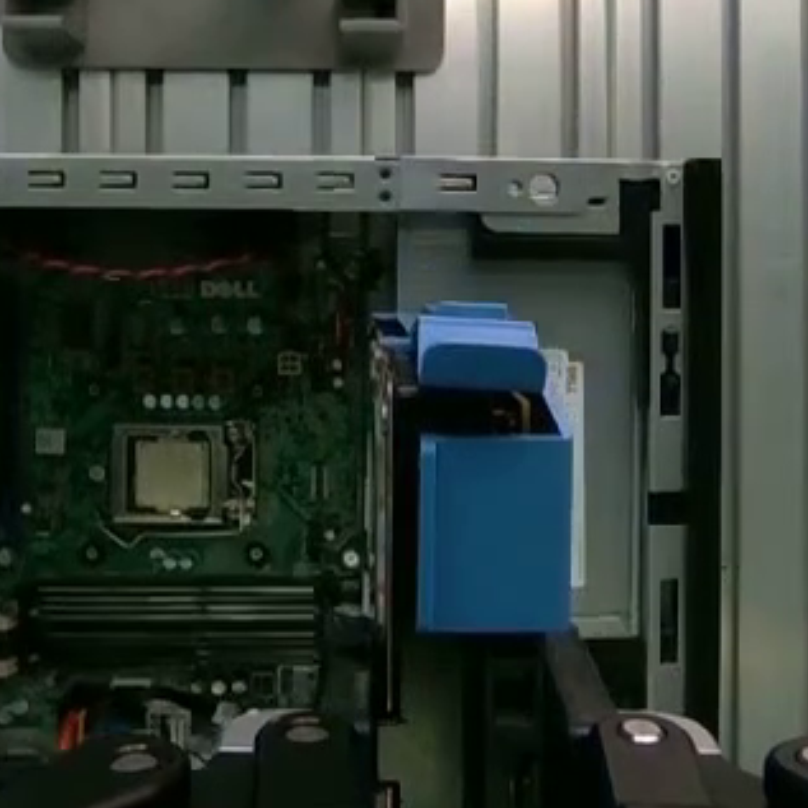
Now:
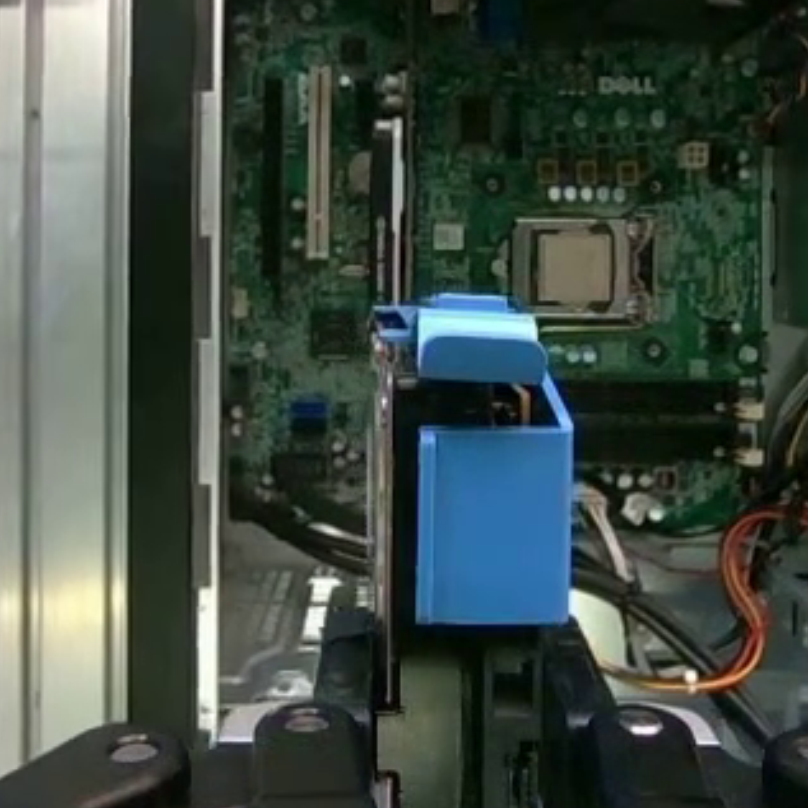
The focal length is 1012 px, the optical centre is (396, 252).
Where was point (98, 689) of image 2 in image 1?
out of view
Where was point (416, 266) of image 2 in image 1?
[16, 471]
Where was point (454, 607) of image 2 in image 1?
moved
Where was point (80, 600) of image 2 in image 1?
out of view
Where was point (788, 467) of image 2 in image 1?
hidden
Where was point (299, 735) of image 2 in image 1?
on the gripper
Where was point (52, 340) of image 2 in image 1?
out of view
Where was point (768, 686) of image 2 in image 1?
out of view
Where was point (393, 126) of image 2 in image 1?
out of view
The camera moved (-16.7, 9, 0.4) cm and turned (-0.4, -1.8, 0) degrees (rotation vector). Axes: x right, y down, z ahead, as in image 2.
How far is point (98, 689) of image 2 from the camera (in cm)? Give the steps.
Match in image 1: out of view, so can't triangulate
Estimated depth ≈ 47.1 cm
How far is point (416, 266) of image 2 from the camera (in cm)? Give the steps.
Match in image 1: (16, 471)
Lens distortion: small
With the camera's turn undone = (16, 471) rotated by (0.4, 1.8, 0) degrees = (52, 461)
Shift in x = 52 − 416 = -364 px
Pixels from centre = 52 − 396 = -344 px
Depth = (focal length × move right − pixels from centre × move ahead) ÷ shift = (1012 × (-16.7) − (-344) × 0.4) ÷ (-364) = (-16900.4 − (-137.6)) ÷ (-364) = -16762.8 ÷ (-364) = 46.1 cm
